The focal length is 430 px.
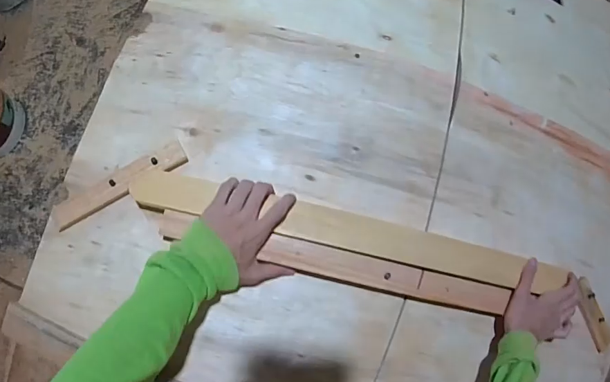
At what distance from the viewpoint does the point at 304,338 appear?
0.540 m

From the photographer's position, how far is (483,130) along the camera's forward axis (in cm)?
62.5

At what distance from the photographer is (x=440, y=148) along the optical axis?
0.608 metres

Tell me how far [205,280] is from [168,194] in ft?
0.450

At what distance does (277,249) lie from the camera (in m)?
0.529

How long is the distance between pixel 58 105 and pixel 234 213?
1212 millimetres

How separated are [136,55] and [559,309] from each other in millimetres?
742

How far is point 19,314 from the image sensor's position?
484 millimetres

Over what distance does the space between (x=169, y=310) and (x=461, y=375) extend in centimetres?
43.4

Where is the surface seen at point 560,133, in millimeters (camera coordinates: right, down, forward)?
(462, -105, 651)

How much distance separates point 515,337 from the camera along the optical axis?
0.516m

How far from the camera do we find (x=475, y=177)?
0.611 meters

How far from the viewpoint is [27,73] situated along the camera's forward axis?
133.9 cm

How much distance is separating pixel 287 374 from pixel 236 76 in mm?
418

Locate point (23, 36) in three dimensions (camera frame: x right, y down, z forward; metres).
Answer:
(-1.101, -0.666, 1.370)

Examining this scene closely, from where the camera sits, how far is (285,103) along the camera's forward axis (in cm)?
59.9

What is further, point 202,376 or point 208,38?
point 208,38

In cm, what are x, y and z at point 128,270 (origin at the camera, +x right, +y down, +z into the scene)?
(-23.4, 10.6, 52.5)

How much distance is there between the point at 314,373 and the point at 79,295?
0.339 meters
